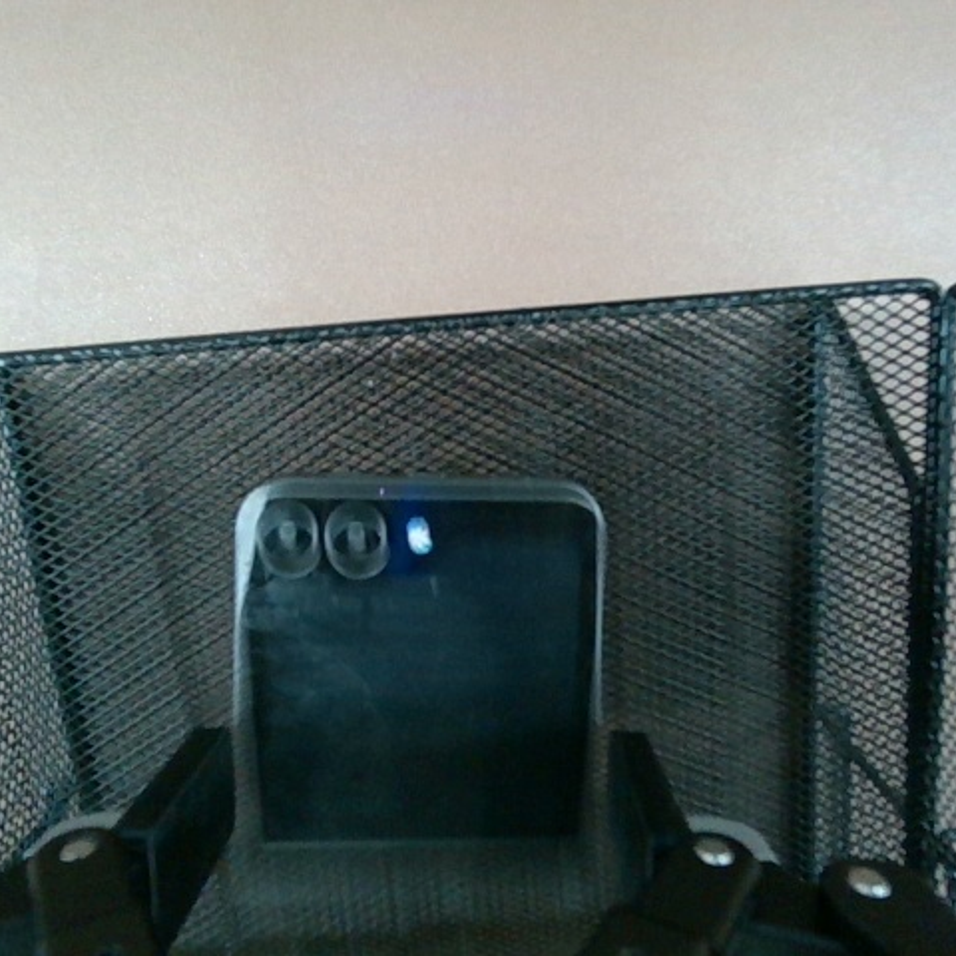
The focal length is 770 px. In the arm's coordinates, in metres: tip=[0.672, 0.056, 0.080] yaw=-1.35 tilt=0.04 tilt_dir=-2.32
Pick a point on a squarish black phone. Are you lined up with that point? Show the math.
Squarish black phone: pixel (417, 678)
Spot straight below the gripper: (426, 761)
Offset right in the image ≈ -0.001 m
Offset up in the image ≈ 0.022 m
Image right, in the arm's axes = (cos(yaw), sin(yaw)) = (cos(-1.35), sin(-1.35)) = (0.219, -0.976)
Image up, in the arm's axes = (-sin(yaw), cos(yaw)) = (0.976, 0.219)
Move = offset right × image right + offset up × image up = -0.001 × (0.219, -0.976) + 0.022 × (0.976, 0.219) = (0.021, 0.006) m
Goal = tip + move = (0.672, 0.056) + (0.021, 0.006) = (0.693, 0.062) m
Length of the move = √(0.021² + 0.006²) = 0.022 m
Lined up (within 0.02 m)? 0.022 ≥ 0.02, so no
